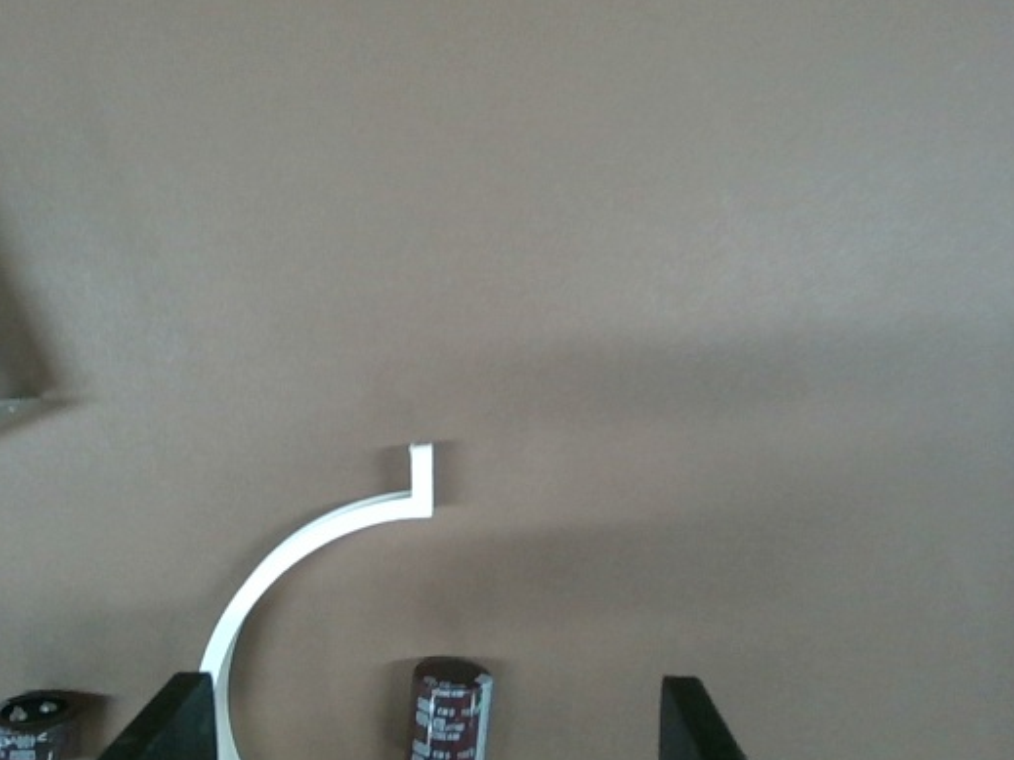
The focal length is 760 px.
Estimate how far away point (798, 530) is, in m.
0.31
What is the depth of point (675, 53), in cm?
28.8
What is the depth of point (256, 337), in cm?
28.0
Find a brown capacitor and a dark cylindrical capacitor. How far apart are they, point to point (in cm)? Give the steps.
Brown capacitor: pixel (30, 729), depth ≈ 25.7 cm
Dark cylindrical capacitor: pixel (450, 710), depth ≈ 27.1 cm
Gap across the image ≈ 14.4 cm
Depth gap = 27.1 - 25.7 = 1.4 cm
Distance = sqrt(gap across the image^2 + depth gap^2) = sqrt(14.4^2 + 1.4^2) = 14.5 cm
